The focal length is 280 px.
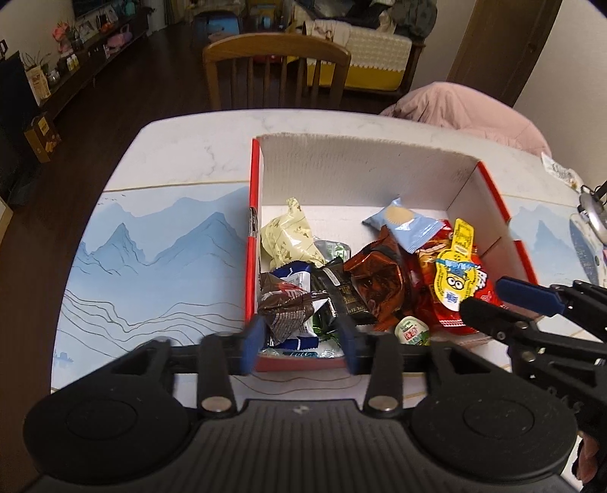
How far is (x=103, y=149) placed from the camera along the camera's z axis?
4.674ft

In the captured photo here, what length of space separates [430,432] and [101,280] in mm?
358

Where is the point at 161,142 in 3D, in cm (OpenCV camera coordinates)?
(-23.4, -18.7, 41.2)

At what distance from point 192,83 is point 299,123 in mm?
2024

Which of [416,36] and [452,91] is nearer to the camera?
[452,91]

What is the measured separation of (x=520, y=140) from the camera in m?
0.586

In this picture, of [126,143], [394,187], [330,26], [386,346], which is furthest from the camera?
[126,143]

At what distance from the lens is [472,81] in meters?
1.698

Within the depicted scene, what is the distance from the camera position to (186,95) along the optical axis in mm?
1768

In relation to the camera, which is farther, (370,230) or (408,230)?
(370,230)

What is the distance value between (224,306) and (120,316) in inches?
4.90

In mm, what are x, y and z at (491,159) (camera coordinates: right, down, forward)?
(412, -201, 485)

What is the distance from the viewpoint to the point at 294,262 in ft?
0.861

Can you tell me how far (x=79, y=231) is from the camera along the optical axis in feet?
3.658

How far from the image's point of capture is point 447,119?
0.656m

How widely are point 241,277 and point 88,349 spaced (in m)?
0.203

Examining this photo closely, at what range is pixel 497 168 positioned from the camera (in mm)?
472

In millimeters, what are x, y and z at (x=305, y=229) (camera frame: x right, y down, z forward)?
(5, -25, 297)

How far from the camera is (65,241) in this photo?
3.535 ft

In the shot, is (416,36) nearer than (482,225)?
No

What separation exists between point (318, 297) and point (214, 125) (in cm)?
36.9

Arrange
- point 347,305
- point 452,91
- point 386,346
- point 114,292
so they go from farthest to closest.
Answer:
point 452,91, point 114,292, point 347,305, point 386,346

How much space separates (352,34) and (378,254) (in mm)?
1749
